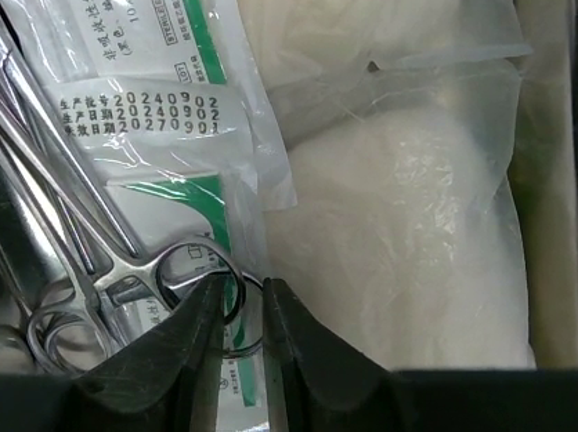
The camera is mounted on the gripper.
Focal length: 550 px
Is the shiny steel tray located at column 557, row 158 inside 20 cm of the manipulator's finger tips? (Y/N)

Y

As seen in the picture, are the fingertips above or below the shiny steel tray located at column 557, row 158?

below

